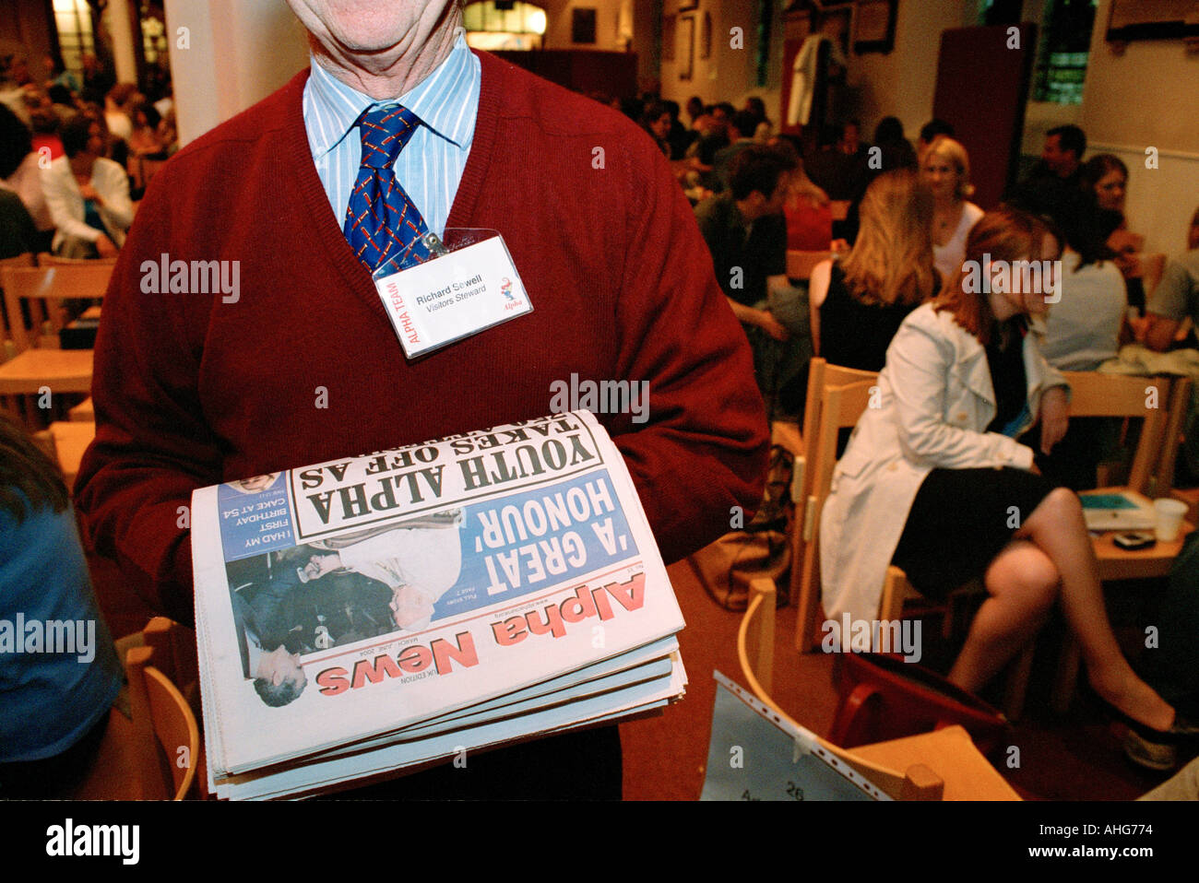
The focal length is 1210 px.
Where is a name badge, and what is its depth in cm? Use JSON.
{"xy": [454, 294], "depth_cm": 89.0}
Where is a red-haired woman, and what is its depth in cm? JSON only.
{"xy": [975, 476], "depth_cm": 220.6}
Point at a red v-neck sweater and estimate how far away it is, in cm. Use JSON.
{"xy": [354, 355], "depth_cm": 89.9}
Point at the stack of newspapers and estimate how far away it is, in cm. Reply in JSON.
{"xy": [426, 606], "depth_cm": 74.4}
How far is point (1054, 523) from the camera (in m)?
2.125
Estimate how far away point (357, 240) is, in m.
0.910
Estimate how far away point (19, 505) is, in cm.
129.0
